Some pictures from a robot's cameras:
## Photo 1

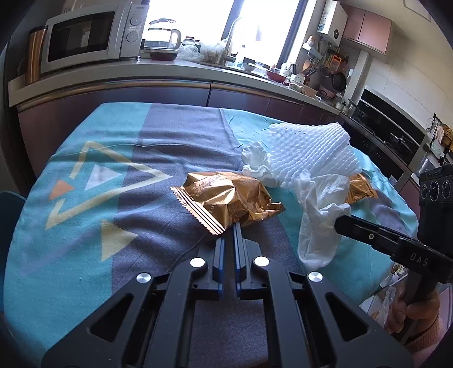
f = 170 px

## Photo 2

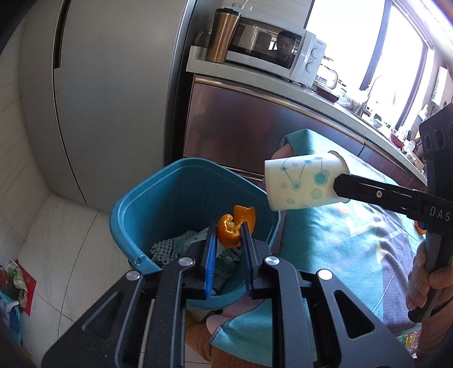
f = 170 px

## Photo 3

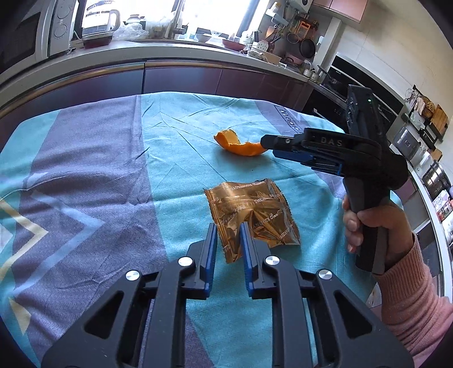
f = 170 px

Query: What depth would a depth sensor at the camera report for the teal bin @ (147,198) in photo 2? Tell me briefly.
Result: 23.9 centimeters or so.
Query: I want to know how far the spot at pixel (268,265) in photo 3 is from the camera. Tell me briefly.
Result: About 7.3 centimeters.
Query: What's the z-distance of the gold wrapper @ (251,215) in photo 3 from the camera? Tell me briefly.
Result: About 13.2 centimeters from the camera.
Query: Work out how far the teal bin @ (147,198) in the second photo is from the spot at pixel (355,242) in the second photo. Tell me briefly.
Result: They're about 29.3 centimeters apart.
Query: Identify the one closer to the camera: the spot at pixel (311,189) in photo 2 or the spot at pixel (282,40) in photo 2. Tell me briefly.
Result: Closer: the spot at pixel (311,189) in photo 2
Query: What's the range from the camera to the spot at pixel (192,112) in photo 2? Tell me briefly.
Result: It's roughly 53.8 centimeters from the lens.
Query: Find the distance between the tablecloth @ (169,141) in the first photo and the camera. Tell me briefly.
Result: It's about 23.2 centimeters away.
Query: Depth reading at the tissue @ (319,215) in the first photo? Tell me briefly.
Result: Somewhere near 13.3 centimeters.
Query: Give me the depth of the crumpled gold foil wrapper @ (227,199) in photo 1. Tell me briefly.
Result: Its depth is about 12.3 centimeters.
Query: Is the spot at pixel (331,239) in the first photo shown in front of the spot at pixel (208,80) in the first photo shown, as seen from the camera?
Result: Yes
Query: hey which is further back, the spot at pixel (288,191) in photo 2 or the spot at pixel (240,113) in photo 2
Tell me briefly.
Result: My answer is the spot at pixel (240,113) in photo 2.
